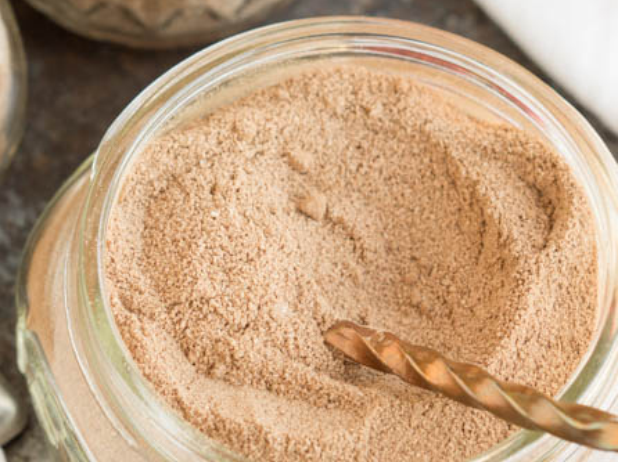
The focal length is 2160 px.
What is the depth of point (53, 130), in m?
0.394
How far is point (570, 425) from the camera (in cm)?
29.1
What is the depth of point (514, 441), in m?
0.308
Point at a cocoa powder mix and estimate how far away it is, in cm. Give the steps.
Location: (352, 253)
Endpoints: (107, 282), (593, 257)
Size in the image = √((593 - 107)² + (282 - 257)²) = 487 px
Real size ≈ 7.3 cm
Depth = focal length × real size / size in the image = 2160 × 7.3 / 487 = 32.4 cm
